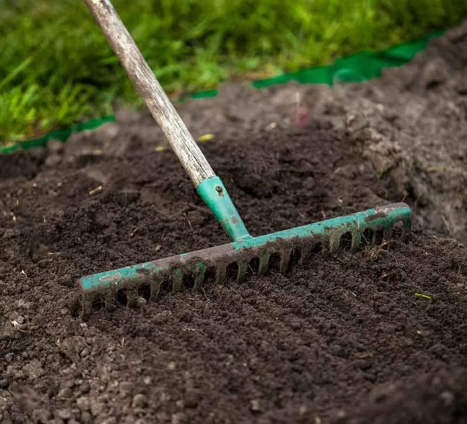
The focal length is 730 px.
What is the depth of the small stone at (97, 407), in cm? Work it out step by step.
Edges: (96, 399), (96, 416)
Physical size ≈ 5.0 cm
Size in pixels = 416 − 399 = 17 px
Distance from the camera = focal length × physical size / size in pixels = 730 × 5.0 / 17 = 214.7 cm
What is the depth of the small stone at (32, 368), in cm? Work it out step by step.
Edges: (24, 373), (40, 362)
Physical size ≈ 6.4 cm
Size in pixels = √((40 − 24)² + (373 − 362)²) = 19 px
Distance from the camera = focal length × physical size / size in pixels = 730 × 6.4 / 19 = 245.9 cm
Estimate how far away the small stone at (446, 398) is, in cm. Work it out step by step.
Edges: (447, 390), (447, 405)
Physical size ≈ 3.8 cm
Size in pixels = 405 − 390 = 15 px
Distance from the camera = focal length × physical size / size in pixels = 730 × 3.8 / 15 = 184.9 cm
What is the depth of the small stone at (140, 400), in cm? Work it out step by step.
Edges: (132, 400), (147, 400)
Physical size ≈ 4.4 cm
Size in pixels = 147 − 132 = 15 px
Distance from the camera = focal length × physical size / size in pixels = 730 × 4.4 / 15 = 214.1 cm
